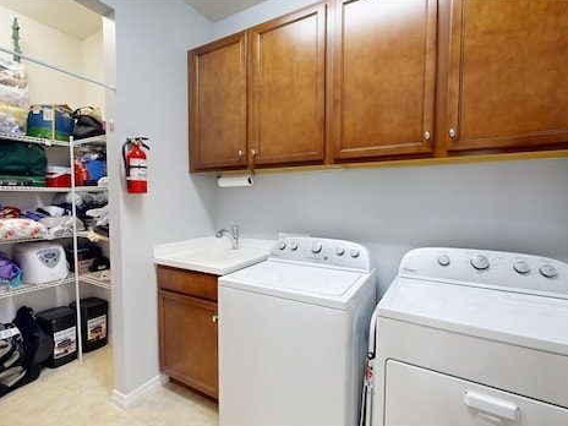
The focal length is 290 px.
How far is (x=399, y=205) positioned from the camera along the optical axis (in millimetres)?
1724

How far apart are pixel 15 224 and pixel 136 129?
40.1 inches

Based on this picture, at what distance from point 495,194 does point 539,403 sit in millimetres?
946

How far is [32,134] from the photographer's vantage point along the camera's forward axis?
6.42ft

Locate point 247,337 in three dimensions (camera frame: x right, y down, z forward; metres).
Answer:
(-0.17, 0.57, 1.33)

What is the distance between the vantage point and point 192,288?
1652 mm

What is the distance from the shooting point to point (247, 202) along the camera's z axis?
220 centimetres

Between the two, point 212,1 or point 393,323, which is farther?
point 212,1

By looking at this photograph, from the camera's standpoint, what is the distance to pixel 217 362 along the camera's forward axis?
1597 millimetres

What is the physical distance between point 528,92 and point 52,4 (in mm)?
3023

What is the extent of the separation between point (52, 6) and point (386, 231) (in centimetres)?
292

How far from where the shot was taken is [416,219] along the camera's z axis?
169cm

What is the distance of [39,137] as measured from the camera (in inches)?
76.4

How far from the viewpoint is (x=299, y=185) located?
6.61 ft

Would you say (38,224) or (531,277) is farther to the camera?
(38,224)

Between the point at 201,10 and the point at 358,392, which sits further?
the point at 201,10

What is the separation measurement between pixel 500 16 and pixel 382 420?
161 cm

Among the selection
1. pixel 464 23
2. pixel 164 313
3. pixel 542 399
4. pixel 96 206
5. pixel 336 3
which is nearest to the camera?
pixel 542 399

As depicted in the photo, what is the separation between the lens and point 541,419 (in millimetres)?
893

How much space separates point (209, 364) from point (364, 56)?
1.82 m

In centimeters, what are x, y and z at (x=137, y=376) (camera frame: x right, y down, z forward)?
(-90, 100, 171)

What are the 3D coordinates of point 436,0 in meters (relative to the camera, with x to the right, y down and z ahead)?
(0.65, -0.91, 1.31)

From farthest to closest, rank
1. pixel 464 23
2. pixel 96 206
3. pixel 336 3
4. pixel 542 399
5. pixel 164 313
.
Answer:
pixel 96 206
pixel 164 313
pixel 336 3
pixel 464 23
pixel 542 399
